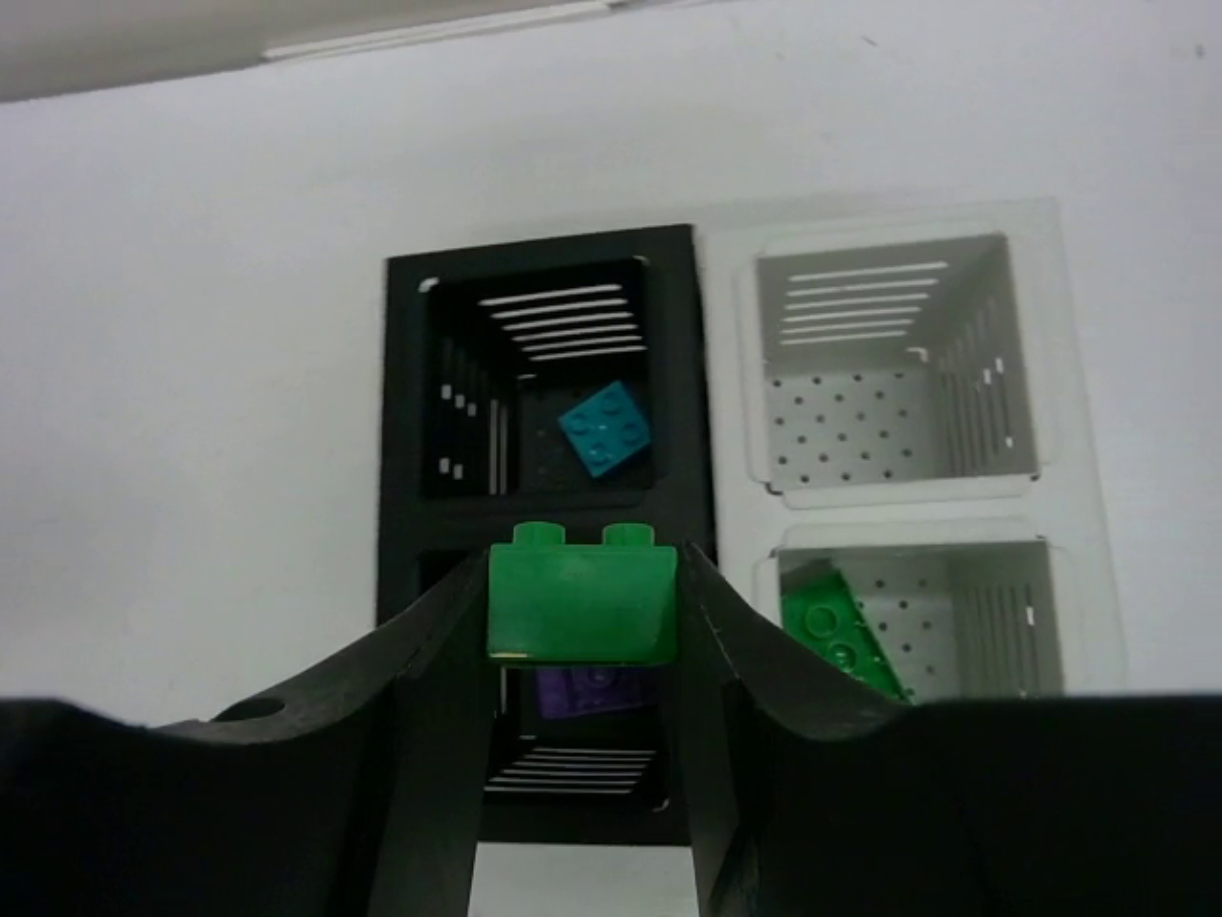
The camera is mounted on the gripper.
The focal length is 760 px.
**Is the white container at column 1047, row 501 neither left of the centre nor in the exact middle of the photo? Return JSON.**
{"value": "yes"}

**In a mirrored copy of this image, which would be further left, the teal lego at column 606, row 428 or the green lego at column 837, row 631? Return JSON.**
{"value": "the green lego"}

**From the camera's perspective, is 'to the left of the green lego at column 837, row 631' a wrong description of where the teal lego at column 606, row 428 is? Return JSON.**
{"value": "no"}

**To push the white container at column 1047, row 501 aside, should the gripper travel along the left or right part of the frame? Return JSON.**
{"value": "right"}

